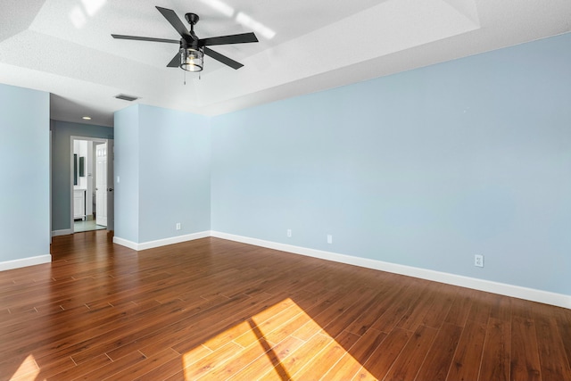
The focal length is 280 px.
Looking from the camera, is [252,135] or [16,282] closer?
[16,282]

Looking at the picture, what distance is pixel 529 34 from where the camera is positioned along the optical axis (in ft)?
9.14

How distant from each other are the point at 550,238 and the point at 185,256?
188 inches

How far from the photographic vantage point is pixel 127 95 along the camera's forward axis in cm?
463

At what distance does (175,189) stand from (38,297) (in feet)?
9.48

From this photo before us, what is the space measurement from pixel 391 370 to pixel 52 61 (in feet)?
15.7

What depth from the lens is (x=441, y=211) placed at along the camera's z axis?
11.4ft

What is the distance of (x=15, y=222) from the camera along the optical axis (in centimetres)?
408

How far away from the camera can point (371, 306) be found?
2852 millimetres

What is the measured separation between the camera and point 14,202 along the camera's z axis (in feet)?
13.4

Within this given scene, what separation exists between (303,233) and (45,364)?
3.49 m

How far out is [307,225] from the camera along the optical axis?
186 inches

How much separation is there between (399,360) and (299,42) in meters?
3.45

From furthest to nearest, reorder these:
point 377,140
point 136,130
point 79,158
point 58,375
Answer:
point 79,158, point 136,130, point 377,140, point 58,375

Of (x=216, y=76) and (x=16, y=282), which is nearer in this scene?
(x=16, y=282)

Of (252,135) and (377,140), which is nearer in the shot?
(377,140)

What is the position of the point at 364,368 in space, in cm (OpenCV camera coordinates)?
(53, 120, 190)

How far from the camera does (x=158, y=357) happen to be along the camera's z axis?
2.01 metres

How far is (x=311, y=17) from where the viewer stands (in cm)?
303

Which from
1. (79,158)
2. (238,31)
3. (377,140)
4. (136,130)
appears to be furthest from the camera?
(79,158)

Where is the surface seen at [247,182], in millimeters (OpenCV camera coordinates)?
(-750, -159, 5570)

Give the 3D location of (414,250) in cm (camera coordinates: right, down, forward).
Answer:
(168, 78, 367)

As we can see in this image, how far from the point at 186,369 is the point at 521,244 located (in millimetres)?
3432
